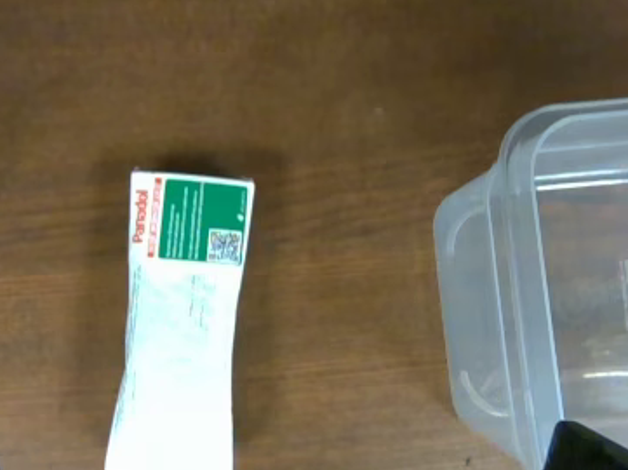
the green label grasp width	33mm
